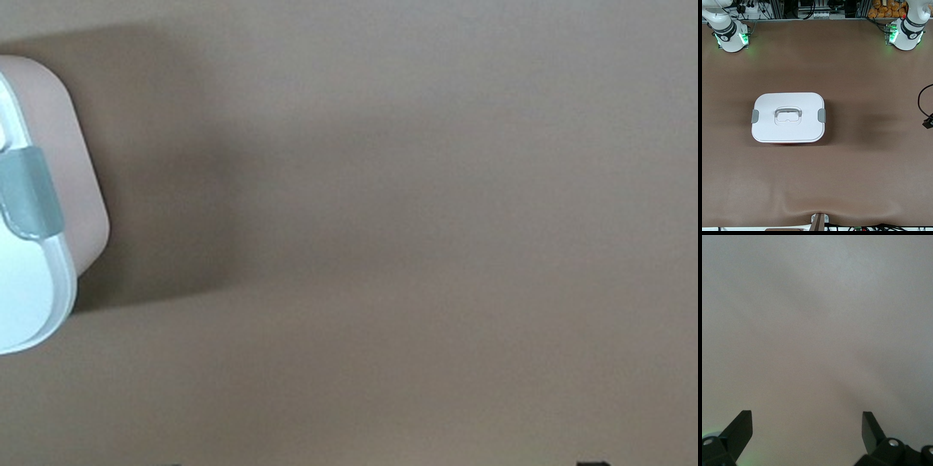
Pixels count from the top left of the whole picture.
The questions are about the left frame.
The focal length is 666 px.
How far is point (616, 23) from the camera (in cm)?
57.9
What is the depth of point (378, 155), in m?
0.609
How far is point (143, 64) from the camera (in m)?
0.579
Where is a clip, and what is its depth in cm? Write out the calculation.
Pixel: (25, 192)
Edges: (11, 149), (40, 240)
Apparent span = √((40 − 11)² + (240 − 149)²) = 96 px
Real span ≈ 6.6 cm
Distance from the camera = focal length × real span ÷ apparent span = 666 × 6.6 ÷ 96 = 45.8 cm
